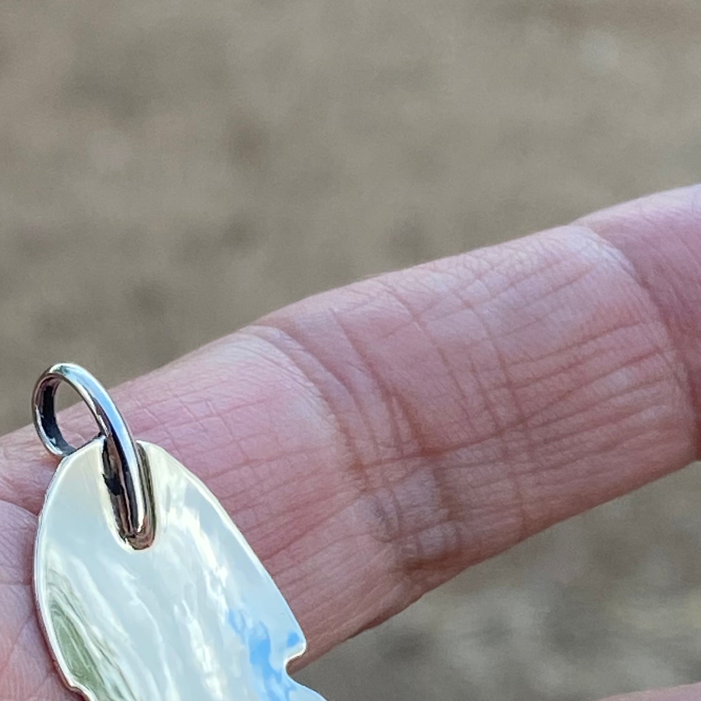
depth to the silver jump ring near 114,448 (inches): 5.5
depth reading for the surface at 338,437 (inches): 5.9
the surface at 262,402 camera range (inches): 5.8
